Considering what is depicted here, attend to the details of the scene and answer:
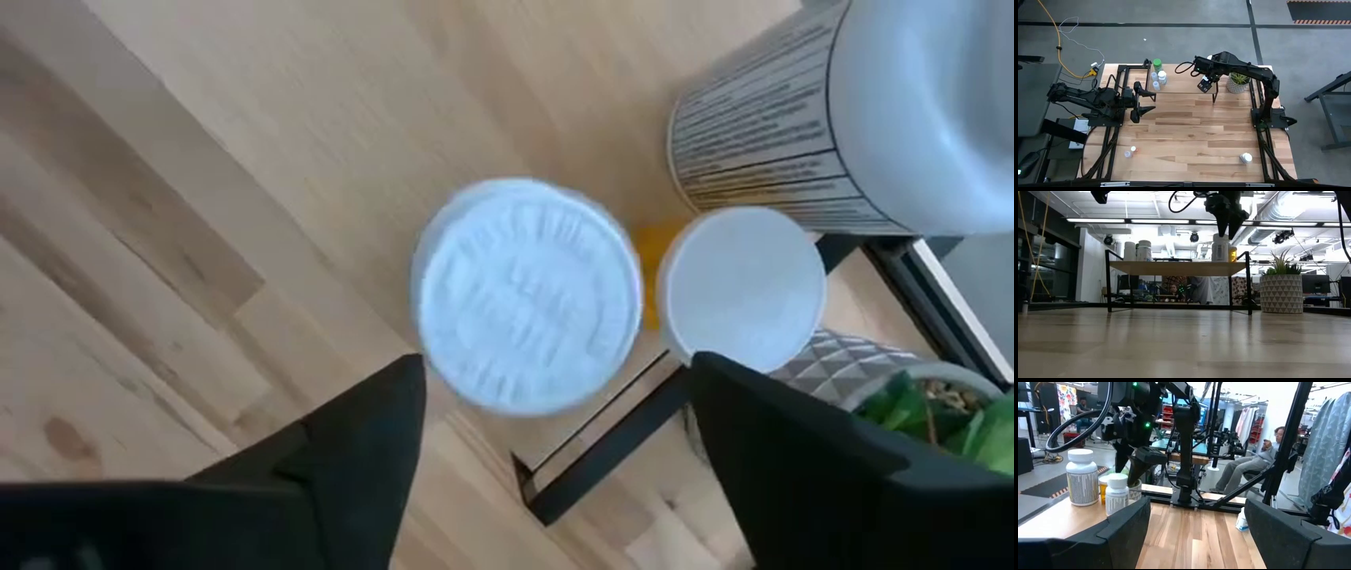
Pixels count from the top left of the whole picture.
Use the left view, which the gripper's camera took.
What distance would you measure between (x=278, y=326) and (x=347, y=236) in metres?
0.17

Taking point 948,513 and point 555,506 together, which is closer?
point 948,513

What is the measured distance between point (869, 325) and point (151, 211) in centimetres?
48.7

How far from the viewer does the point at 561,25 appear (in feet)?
0.59

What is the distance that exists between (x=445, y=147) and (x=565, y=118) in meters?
0.04

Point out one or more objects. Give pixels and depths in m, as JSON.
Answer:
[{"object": "white cap", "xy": [740, 301], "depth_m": 0.124}, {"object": "white-capped bottle", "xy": [527, 316], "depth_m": 0.098}]

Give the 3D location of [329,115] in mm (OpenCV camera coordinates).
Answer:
(-63, -57, 171)

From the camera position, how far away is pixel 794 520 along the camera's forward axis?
73 millimetres

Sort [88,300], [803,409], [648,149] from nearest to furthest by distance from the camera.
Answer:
1. [803,409]
2. [648,149]
3. [88,300]

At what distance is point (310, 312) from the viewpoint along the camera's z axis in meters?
0.32

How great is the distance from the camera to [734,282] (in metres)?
0.12

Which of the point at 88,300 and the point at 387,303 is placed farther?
the point at 88,300

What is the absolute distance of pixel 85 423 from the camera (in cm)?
30.5

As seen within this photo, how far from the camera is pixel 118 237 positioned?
11.66 inches

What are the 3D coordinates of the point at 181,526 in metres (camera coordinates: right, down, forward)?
(-0.026, 0.018, 0.039)

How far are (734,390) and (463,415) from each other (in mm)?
270

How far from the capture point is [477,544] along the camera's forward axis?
1.155 ft

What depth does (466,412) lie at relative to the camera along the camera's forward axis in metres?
0.34
